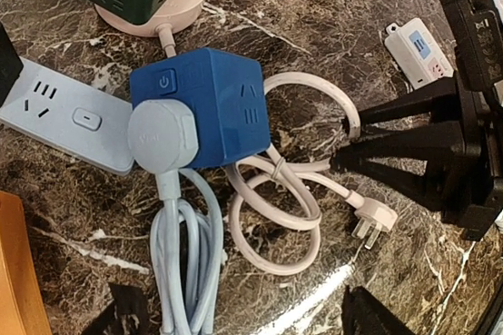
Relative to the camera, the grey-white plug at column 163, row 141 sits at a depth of 5.6 in.
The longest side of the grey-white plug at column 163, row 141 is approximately 1.9 in.
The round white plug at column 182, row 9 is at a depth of 8.7 in.
